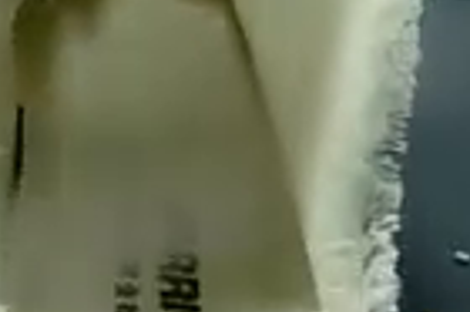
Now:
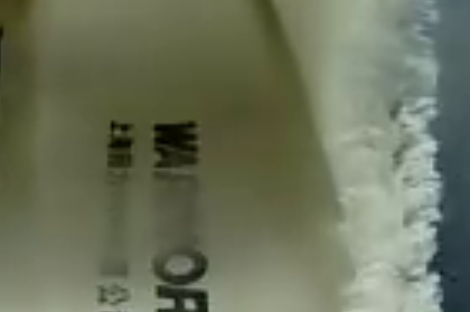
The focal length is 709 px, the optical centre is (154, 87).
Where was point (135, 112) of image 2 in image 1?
[143, 189]
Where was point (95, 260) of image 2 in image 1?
out of view
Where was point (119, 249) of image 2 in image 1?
out of view
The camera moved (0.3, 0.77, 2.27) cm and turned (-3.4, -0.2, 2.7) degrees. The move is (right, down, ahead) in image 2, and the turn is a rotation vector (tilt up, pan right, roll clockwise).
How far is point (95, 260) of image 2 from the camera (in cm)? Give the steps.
Same point in image 1: out of view, so can't triangulate
Depth ≈ 11.7 cm
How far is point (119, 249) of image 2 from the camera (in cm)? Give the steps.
Same point in image 1: out of view, so can't triangulate
Depth ≈ 11.8 cm
